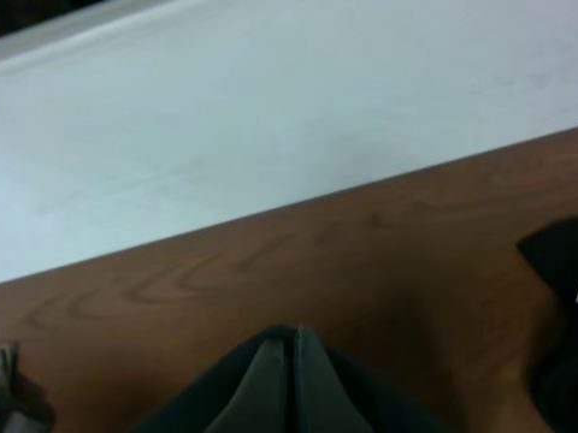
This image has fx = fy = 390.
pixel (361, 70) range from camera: 0.520 m
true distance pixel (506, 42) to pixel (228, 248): 0.513 m
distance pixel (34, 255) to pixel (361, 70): 0.656 m
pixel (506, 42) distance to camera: 0.514 m
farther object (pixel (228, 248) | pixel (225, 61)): pixel (228, 248)
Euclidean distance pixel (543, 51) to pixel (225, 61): 0.434 m
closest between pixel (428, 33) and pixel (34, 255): pixel (428, 33)
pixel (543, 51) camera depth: 0.530 m
